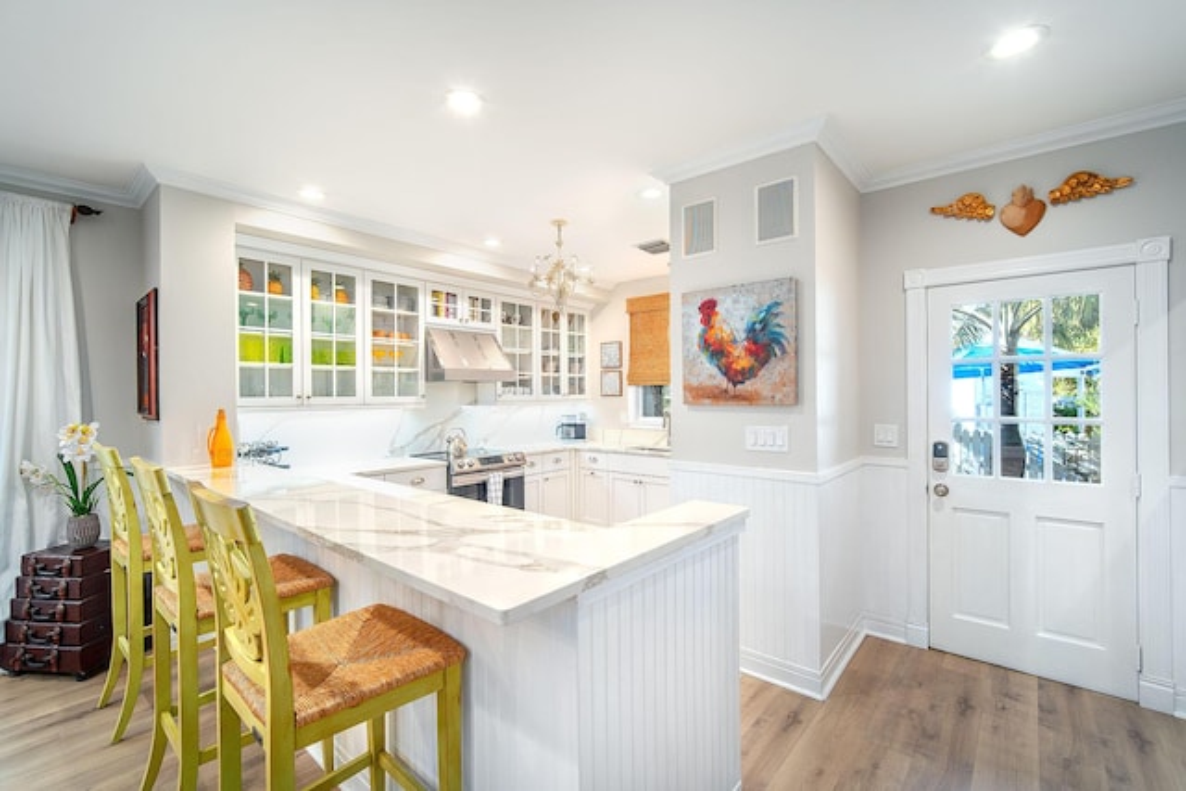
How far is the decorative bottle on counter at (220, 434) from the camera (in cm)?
296.3
